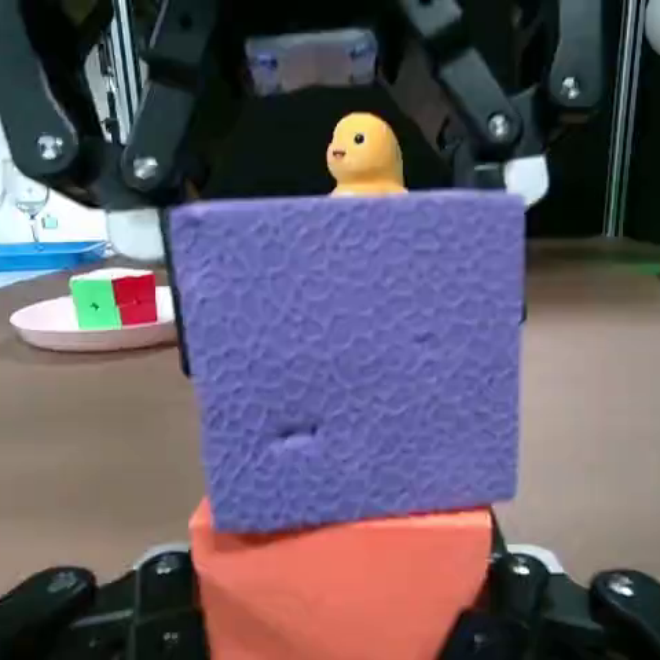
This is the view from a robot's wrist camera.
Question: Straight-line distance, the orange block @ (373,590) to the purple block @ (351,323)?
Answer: 5.1 centimetres

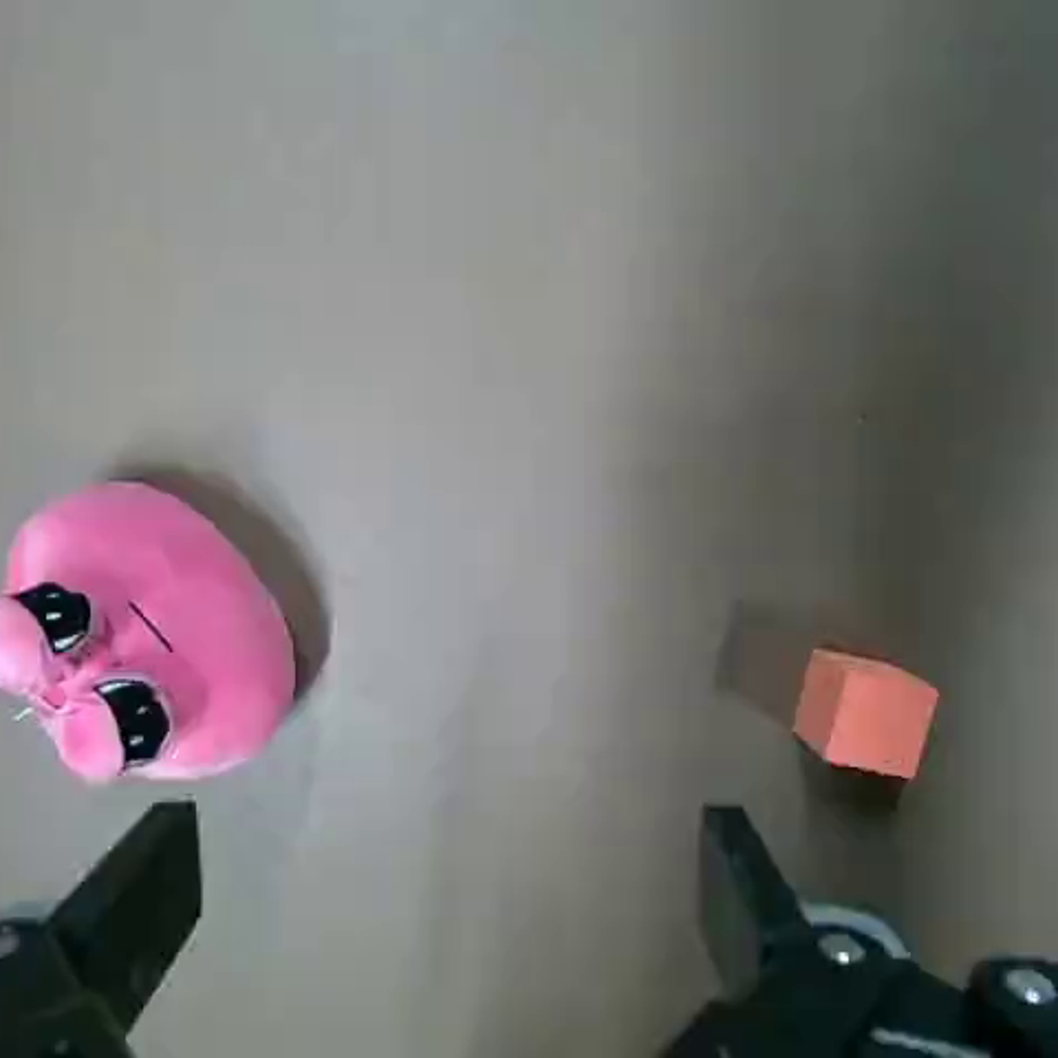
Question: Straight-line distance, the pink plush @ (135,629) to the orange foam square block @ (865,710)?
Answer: 43.9 centimetres

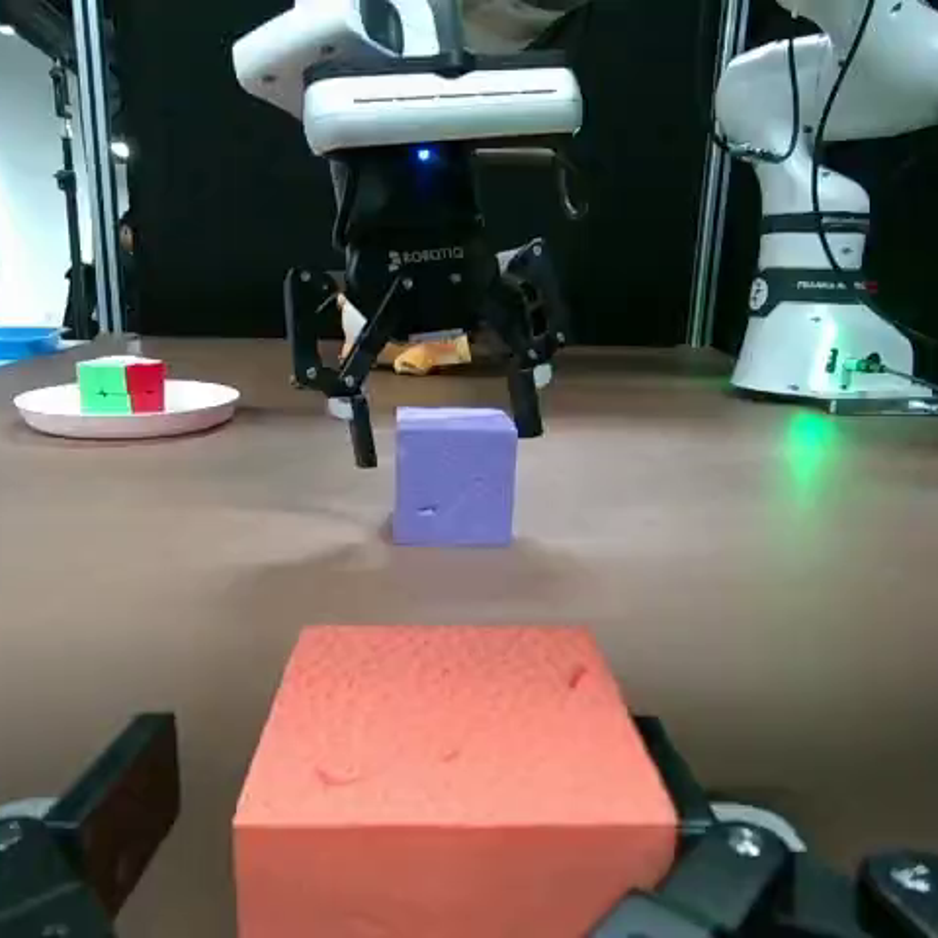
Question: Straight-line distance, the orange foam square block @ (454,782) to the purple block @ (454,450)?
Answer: 26.7 centimetres

